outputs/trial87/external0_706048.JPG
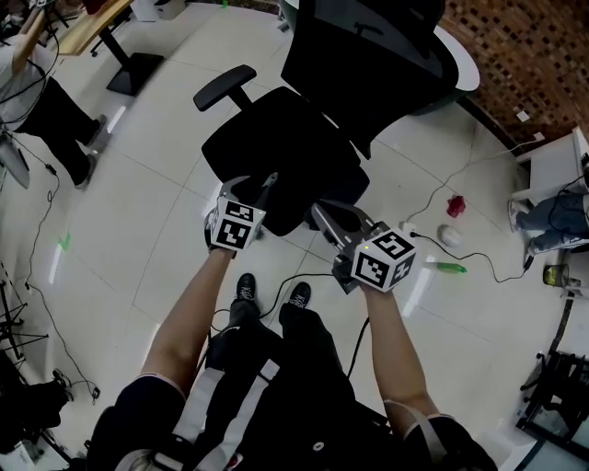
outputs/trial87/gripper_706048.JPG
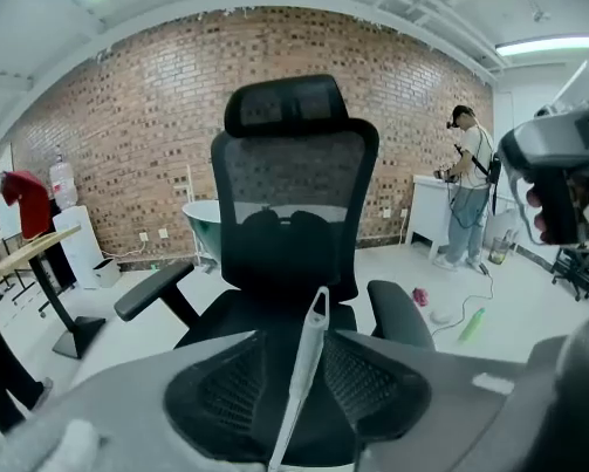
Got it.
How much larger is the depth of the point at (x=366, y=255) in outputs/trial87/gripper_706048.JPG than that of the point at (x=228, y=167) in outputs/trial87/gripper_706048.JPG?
approximately 1.18 metres
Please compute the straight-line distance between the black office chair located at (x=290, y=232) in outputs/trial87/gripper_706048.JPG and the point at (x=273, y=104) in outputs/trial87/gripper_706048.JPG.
approximately 0.37 metres
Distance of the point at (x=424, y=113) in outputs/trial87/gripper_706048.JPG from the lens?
approximately 1.40 metres
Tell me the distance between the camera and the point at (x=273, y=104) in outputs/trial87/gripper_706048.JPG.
approximately 0.42 metres
